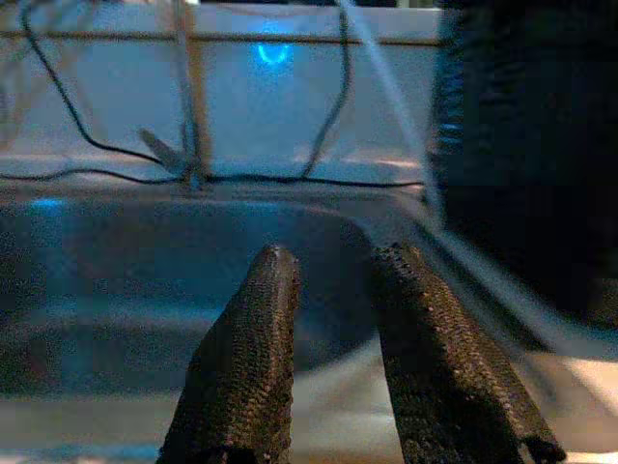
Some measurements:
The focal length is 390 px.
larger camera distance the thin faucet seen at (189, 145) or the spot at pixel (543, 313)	the thin faucet seen at (189, 145)
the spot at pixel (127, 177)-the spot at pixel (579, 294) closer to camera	the spot at pixel (579, 294)
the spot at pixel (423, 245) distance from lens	13.8 in
